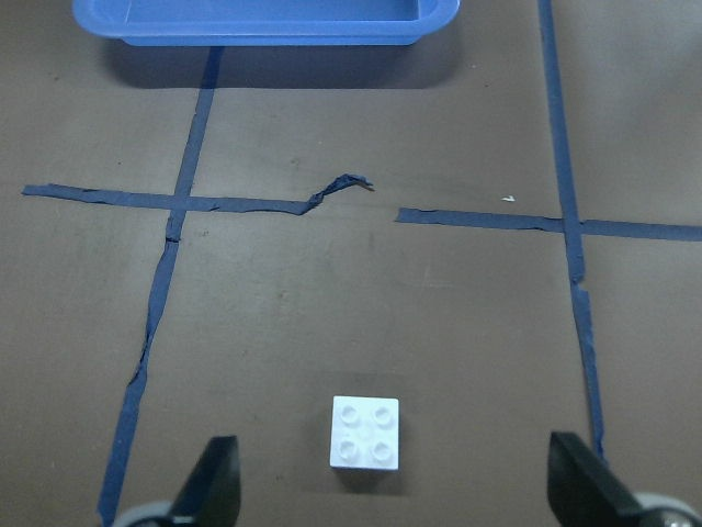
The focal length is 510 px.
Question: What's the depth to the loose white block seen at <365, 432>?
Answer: 23.8 cm

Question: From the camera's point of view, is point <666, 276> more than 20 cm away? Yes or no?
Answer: Yes

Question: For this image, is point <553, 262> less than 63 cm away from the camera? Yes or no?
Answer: Yes

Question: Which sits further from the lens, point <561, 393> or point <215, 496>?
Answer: Point <561, 393>

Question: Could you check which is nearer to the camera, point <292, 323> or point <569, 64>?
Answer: Point <292, 323>

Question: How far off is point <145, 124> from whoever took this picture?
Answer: 33.9 cm

